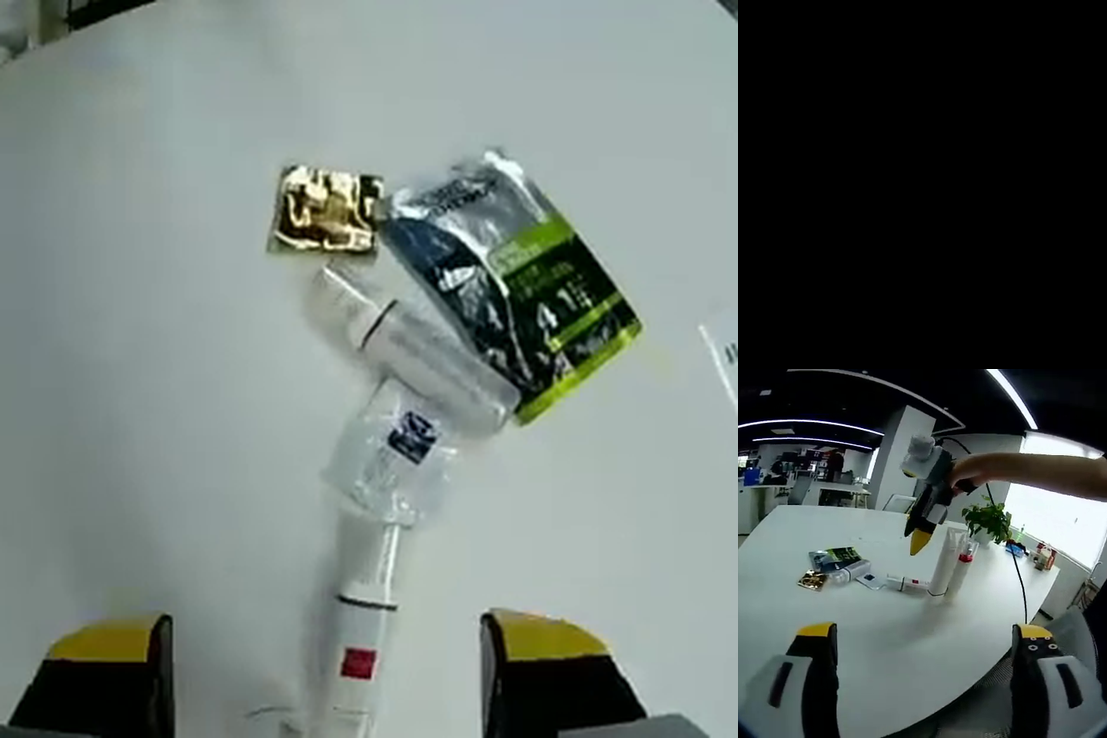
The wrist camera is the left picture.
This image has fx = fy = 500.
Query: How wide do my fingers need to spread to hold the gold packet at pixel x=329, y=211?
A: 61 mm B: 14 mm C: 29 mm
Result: A
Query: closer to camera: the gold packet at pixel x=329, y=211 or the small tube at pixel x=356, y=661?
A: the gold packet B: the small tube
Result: B
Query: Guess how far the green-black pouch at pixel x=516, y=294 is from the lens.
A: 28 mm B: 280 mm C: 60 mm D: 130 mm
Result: B
